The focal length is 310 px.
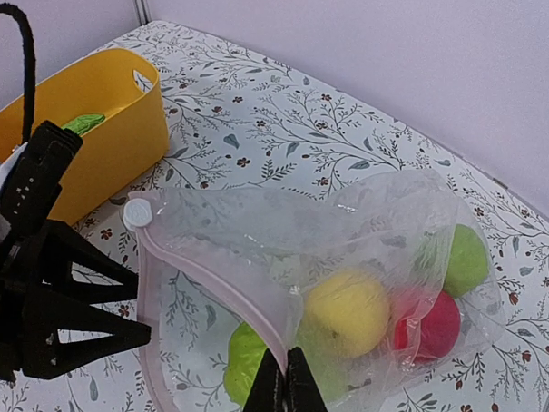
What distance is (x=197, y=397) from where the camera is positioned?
0.24 m

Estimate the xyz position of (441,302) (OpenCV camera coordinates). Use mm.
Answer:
(149, 87, 241)

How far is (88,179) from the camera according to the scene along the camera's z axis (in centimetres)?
31.4

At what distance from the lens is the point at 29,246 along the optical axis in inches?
5.51

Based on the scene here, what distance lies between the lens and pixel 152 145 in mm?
369

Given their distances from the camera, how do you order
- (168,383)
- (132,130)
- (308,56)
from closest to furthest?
(168,383) → (132,130) → (308,56)

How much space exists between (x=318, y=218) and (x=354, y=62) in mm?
287

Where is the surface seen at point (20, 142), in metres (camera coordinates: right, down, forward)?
(-0.405, -0.098, 0.370)

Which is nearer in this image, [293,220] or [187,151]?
[293,220]

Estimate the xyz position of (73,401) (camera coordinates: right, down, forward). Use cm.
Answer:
(-20.8, 20.3, 22.9)

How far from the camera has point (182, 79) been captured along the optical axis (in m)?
0.53

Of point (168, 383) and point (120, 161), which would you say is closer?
point (168, 383)

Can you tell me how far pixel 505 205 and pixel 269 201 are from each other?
0.34m

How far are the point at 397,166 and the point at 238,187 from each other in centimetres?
21.7

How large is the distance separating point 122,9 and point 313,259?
34.05 inches

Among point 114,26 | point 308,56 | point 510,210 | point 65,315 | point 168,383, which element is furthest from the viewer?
point 114,26

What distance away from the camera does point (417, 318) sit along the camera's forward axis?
235mm

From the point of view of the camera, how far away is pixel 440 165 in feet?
1.32

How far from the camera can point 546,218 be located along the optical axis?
0.35 metres

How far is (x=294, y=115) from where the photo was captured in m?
0.46

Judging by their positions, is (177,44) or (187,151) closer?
(187,151)

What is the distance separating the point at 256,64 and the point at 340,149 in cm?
26.6

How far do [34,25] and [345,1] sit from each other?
2.392 ft
